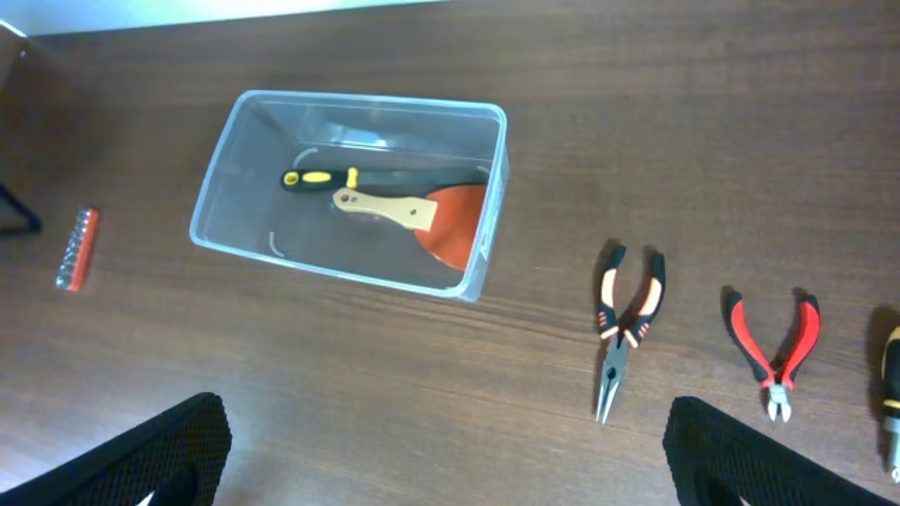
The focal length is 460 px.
range to the yellow-and-black handled screwdriver at pixel (892, 350) (cm): 36.0
left or right the yellow-and-black handled screwdriver at pixel (892, 350): right
